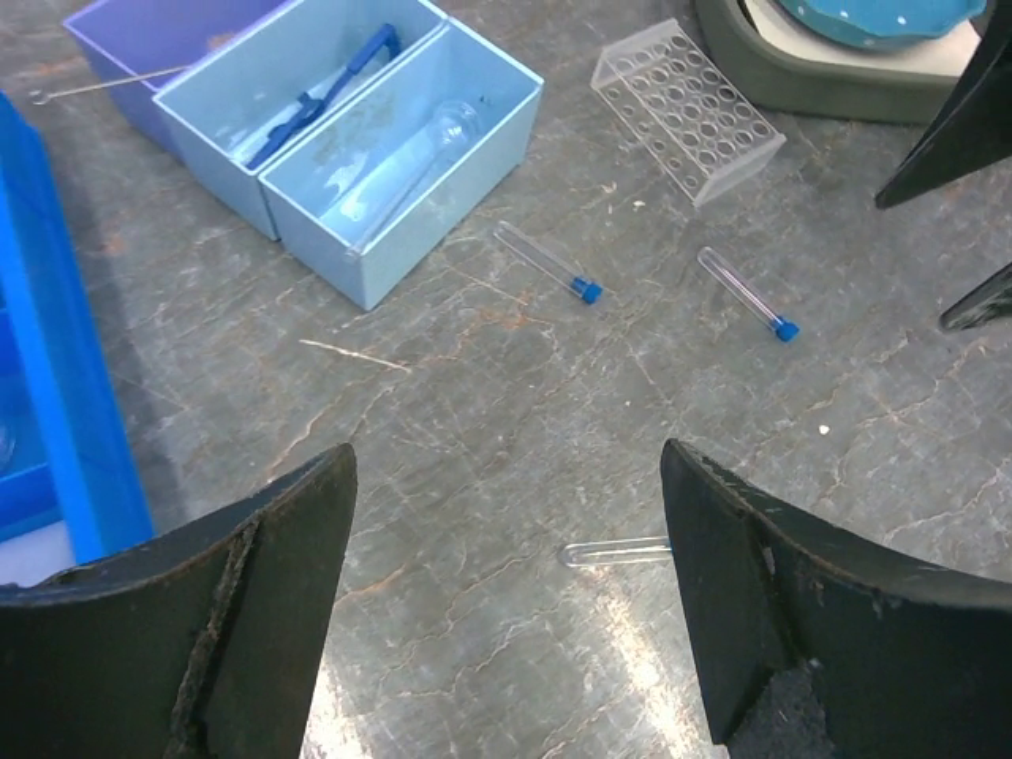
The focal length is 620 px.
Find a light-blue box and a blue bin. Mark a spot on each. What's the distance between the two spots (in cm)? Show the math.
Light-blue box: pixel (359, 149), depth ≈ 39.4 cm
Blue bin: pixel (71, 473), depth ≈ 25.4 cm
Gap across the image ≈ 20.5 cm
Depth gap = 39.4 - 25.4 = 14.0 cm
Distance = sqrt(gap across the image^2 + depth gap^2) = sqrt(20.5^2 + 14.0^2) = 24.8 cm
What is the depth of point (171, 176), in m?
0.404
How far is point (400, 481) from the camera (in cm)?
35.8
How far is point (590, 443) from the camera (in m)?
0.383
